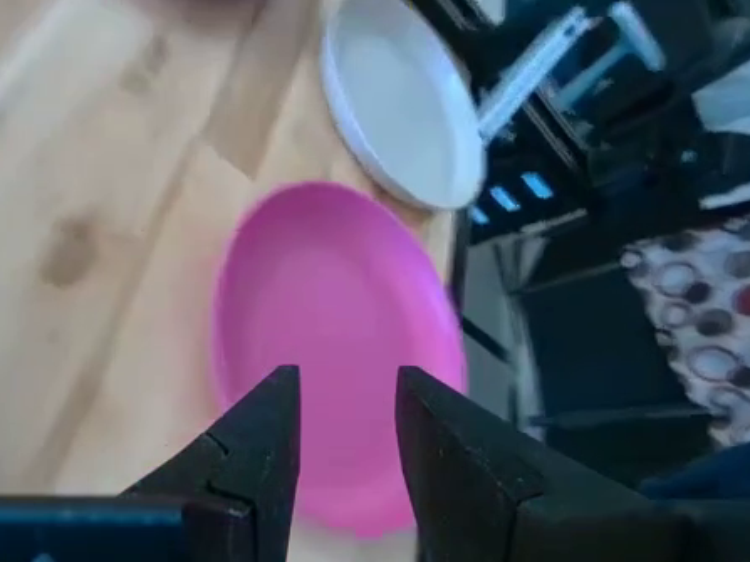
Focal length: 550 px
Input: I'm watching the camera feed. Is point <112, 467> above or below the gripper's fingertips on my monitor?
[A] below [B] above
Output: [A]
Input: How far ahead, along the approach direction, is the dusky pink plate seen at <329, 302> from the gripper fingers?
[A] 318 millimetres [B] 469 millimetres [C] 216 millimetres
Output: [C]
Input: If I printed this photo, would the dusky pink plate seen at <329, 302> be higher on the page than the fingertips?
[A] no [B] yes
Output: [B]
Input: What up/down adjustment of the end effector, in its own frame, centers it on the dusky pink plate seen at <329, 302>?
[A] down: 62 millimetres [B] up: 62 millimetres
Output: [A]
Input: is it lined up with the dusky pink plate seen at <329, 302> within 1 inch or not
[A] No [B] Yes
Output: [A]
